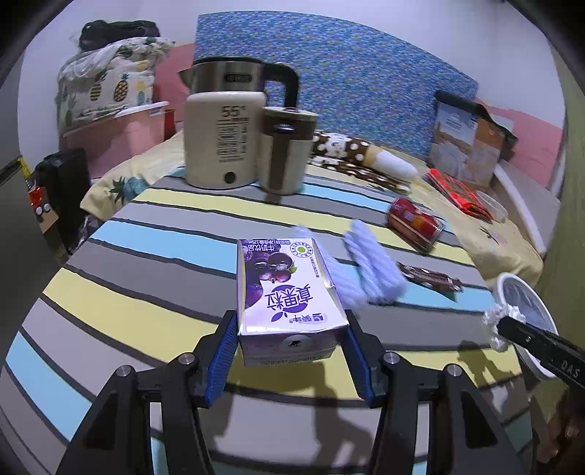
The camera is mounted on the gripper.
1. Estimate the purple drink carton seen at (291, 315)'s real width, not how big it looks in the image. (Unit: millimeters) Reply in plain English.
The span of the purple drink carton seen at (291, 315) from edge to edge is 49 mm.
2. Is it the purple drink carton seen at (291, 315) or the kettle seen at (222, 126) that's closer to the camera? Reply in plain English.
In the comparison between the purple drink carton seen at (291, 315) and the kettle seen at (222, 126), the closer to the camera is the purple drink carton.
